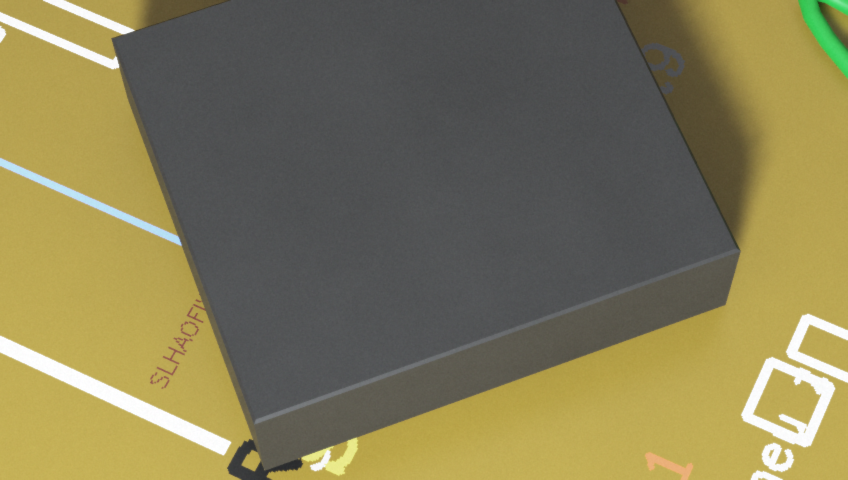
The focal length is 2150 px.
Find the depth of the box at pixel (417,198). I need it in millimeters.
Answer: 541mm
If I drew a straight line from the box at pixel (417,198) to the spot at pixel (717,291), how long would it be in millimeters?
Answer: 81mm
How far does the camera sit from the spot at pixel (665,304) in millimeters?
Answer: 547mm
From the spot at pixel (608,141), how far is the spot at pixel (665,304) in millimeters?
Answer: 44mm
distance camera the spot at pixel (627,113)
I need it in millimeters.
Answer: 551mm
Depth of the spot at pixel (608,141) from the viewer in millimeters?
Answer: 548mm
